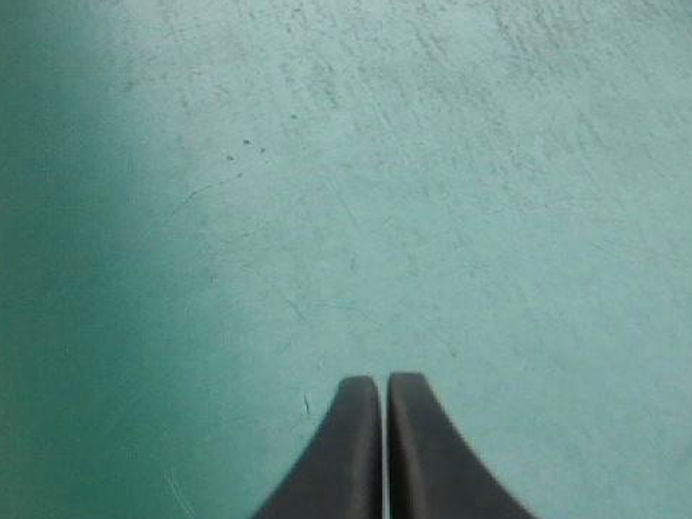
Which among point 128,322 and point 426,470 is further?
point 128,322

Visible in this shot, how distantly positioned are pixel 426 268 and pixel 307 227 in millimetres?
60

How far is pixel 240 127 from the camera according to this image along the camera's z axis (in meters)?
0.379

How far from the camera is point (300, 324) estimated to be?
310mm

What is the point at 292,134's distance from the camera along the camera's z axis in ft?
1.231

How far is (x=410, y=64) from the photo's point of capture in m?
0.406

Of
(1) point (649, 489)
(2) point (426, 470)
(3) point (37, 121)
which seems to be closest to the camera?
(2) point (426, 470)

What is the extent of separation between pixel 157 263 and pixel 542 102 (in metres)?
0.219

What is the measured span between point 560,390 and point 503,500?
8.83 inches

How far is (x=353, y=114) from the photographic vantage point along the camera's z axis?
15.09 inches

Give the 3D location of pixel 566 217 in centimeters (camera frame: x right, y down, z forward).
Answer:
(10.6, -2.0, 34.1)

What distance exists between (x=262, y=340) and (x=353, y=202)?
0.277ft

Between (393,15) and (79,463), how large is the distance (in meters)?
0.300

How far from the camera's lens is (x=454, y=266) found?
326 millimetres

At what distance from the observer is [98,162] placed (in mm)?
365

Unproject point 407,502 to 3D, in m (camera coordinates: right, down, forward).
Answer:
(0.007, 0.028, 0.085)

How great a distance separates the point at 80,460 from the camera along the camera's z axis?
0.278m

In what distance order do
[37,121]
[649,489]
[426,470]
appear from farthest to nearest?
[37,121]
[649,489]
[426,470]

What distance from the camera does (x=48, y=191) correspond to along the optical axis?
0.354 m

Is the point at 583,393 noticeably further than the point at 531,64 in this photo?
No

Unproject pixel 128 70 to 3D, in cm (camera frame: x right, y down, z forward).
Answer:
(-12.1, -10.6, 40.5)

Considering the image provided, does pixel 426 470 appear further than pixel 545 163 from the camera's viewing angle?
No

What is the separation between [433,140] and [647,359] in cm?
15.0
